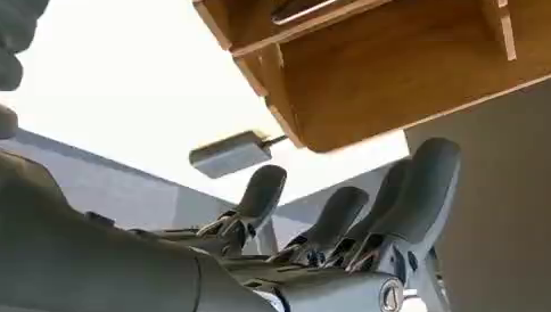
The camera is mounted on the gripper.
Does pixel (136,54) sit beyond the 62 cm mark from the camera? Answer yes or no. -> No.
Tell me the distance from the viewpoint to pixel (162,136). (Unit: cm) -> 47.0
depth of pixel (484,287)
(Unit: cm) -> 27.2
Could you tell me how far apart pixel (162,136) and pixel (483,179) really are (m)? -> 0.289
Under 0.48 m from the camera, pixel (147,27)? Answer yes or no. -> Yes.
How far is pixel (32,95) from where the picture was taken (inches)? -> 14.8
